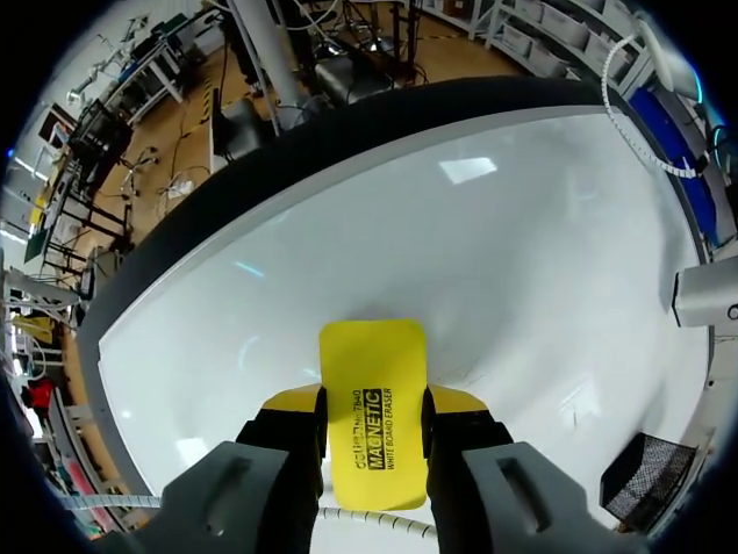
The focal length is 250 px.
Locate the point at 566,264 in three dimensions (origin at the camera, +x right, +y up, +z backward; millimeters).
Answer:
(137, 10, -130)

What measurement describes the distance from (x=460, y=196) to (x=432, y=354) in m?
0.099

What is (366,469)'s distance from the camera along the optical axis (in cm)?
8.6

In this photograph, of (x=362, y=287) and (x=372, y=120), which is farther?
(x=372, y=120)

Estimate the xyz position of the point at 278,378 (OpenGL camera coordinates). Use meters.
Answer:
(-0.055, -0.061, -0.132)

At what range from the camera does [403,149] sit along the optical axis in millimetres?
155

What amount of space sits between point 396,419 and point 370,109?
213mm

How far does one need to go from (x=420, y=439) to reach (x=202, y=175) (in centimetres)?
158.2

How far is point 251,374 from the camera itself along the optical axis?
13.4 cm

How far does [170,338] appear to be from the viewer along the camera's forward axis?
0.472 feet

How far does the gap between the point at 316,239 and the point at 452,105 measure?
162 mm

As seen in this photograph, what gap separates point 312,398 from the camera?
3.33 inches

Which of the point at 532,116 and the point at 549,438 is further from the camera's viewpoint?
the point at 532,116

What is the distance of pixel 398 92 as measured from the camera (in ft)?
0.562

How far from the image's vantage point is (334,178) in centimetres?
15.5

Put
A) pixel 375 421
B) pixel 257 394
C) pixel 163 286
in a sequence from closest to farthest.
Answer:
pixel 375 421 → pixel 257 394 → pixel 163 286

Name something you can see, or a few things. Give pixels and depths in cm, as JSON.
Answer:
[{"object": "eraser", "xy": [371, 405], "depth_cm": 9.5}]

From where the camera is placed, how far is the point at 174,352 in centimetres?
14.1
